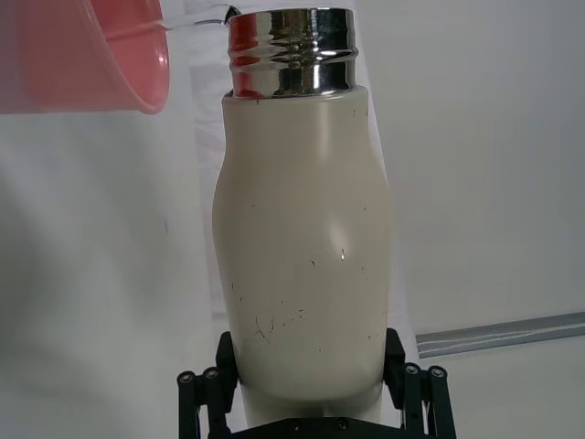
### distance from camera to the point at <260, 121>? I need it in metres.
0.110 m

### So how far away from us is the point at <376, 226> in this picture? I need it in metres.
0.126 m

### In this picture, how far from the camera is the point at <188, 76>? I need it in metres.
0.609 m

